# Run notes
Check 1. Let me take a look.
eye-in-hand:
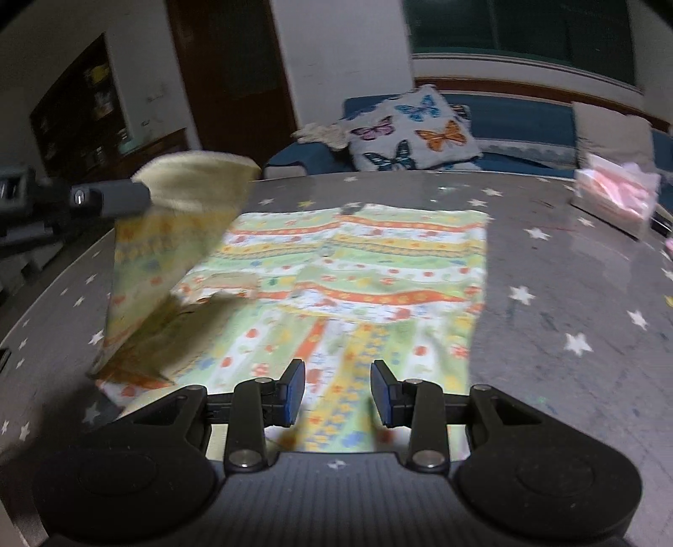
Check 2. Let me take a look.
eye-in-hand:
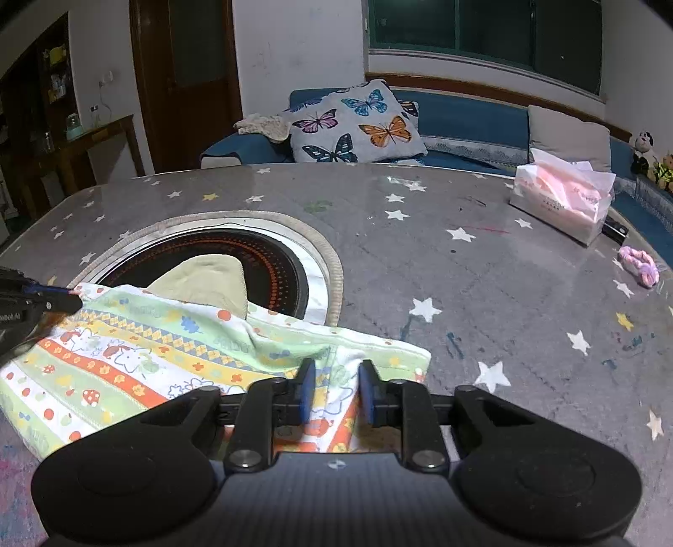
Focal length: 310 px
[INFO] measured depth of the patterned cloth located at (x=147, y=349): 0.17 m
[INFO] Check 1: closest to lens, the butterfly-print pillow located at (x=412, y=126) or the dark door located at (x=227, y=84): the butterfly-print pillow
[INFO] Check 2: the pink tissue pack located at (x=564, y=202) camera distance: 0.28 m
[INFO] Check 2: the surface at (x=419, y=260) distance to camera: 0.26 m
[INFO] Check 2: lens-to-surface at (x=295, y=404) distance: 0.09 m
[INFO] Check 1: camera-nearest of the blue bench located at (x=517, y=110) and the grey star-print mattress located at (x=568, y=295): the grey star-print mattress
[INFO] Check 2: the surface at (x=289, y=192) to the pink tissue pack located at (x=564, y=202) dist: 0.34 m
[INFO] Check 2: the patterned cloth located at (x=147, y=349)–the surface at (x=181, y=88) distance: 2.38 m
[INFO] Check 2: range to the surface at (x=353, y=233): 0.30 m
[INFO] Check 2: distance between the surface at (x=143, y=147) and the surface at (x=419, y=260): 2.55 m
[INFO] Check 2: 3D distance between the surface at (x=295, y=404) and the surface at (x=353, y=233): 0.23 m
